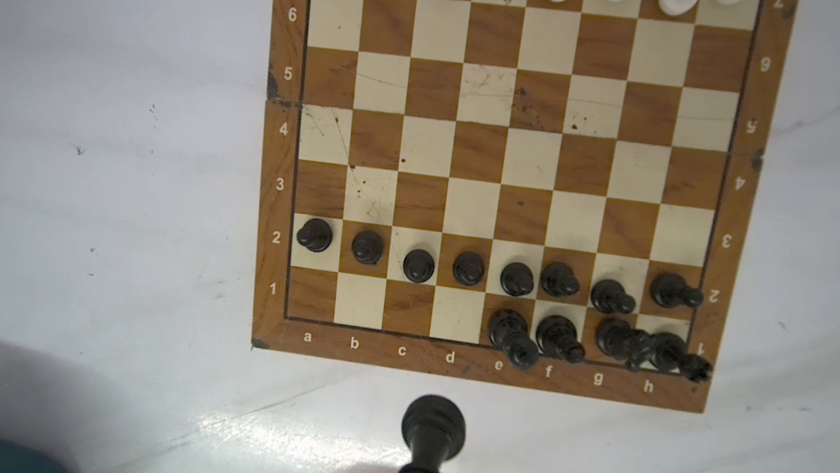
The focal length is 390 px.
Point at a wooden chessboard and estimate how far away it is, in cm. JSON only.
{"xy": [510, 126], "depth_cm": 18.6}
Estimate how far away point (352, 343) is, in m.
0.206
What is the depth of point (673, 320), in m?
0.192
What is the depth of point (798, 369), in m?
0.206
